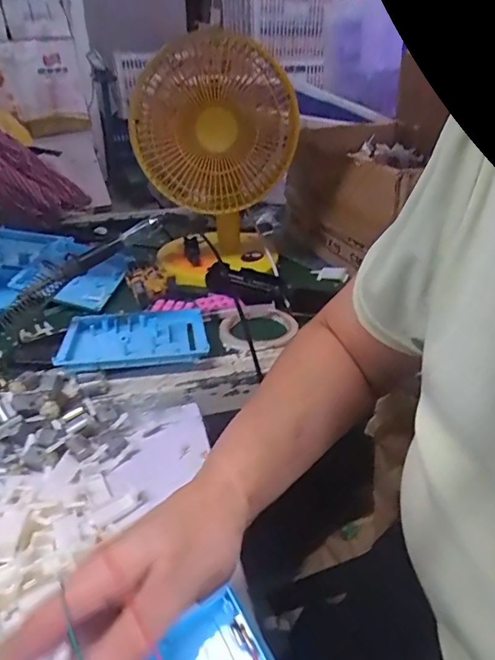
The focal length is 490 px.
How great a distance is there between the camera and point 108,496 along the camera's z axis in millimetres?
407

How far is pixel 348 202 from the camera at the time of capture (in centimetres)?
68.1

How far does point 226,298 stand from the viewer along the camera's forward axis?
2.235 feet

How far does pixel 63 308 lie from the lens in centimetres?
68.8

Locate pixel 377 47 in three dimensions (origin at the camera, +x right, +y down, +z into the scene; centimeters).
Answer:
(46.2, -100.7, 173.5)

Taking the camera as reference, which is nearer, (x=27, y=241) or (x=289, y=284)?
(x=289, y=284)

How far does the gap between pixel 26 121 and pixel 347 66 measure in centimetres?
107.7

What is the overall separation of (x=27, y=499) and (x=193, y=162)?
457mm

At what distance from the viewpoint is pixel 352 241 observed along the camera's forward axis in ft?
2.33

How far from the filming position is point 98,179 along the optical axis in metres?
1.56

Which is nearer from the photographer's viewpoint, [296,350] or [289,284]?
[296,350]

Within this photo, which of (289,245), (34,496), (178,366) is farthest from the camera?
(289,245)

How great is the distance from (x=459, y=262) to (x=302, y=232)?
59.7 centimetres

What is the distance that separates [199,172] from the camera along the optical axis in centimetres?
65.4

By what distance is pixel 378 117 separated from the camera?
5.678 feet

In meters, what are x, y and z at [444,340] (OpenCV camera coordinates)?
(0.110, 0.006, 0.271)

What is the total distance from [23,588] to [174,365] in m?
0.26

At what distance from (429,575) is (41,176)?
1112mm

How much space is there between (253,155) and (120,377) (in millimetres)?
351

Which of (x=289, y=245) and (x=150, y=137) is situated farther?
(x=289, y=245)

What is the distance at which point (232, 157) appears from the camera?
65.0cm

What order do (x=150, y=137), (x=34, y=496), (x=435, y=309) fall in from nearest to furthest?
1. (x=435, y=309)
2. (x=34, y=496)
3. (x=150, y=137)

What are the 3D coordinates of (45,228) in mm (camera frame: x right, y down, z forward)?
(-367, -185, 888)
